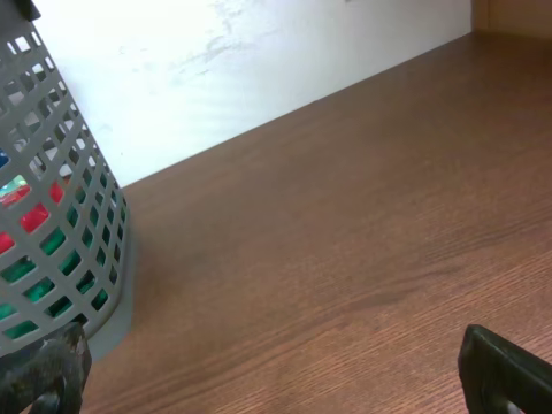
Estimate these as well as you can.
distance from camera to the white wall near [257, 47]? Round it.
22 in
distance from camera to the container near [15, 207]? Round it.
10 in
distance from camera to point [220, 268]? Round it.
15 in
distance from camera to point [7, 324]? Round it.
10 in
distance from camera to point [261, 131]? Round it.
24 in
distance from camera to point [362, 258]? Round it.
13 in
